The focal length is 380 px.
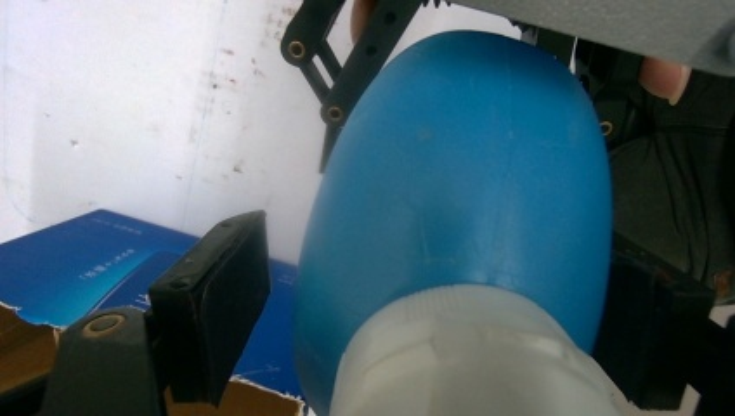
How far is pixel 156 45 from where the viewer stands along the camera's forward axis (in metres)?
0.326

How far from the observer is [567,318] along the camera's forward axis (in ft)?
0.216

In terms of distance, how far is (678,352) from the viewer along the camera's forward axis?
69 millimetres

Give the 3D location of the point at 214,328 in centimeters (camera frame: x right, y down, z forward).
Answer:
(-3.0, 2.4, 7.3)

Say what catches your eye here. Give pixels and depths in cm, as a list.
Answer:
- blue bottle (468,189): 6.5 cm
- open blue cardboard box (85,267): 27.7 cm
- white cap (460,356): 4.7 cm

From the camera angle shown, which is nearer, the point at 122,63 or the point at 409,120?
the point at 409,120

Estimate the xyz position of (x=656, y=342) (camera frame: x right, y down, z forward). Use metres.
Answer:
(0.054, 0.025, 0.070)

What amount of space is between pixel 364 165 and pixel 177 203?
0.348m

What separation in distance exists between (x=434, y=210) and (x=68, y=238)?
353 mm

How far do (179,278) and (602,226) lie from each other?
8.1cm

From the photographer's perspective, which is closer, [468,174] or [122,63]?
[468,174]

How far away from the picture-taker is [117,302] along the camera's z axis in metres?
0.253

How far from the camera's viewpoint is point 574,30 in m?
0.063

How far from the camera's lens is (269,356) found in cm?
25.1

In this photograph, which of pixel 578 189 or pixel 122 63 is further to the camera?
pixel 122 63

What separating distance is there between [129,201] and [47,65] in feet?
0.447

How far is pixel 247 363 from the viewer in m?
0.240

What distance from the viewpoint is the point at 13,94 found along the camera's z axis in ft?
1.122
